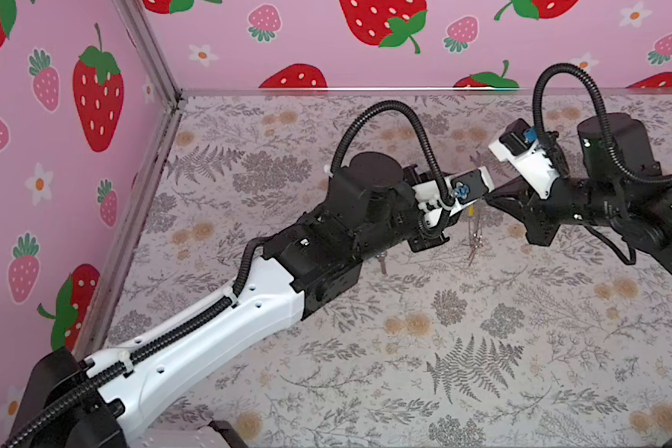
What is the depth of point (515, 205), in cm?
72.9
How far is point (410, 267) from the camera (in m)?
0.980
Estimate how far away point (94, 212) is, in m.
0.997
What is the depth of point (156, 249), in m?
0.998
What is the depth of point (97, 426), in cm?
39.8
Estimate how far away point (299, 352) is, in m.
0.880
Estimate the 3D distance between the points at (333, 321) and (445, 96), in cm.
55.1
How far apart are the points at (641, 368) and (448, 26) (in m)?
0.718
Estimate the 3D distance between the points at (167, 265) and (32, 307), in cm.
20.7
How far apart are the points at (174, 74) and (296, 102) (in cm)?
28.5
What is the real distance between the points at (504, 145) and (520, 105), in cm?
59.6
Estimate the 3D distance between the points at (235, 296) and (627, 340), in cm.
66.3
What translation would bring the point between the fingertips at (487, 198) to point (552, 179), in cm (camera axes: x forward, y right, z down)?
-8.2, 6.6, -3.1
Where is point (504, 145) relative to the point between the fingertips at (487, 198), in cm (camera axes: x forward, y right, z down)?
-9.6, 0.6, -7.1
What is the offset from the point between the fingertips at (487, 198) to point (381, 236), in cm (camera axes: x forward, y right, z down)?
-13.4, -13.6, 2.9
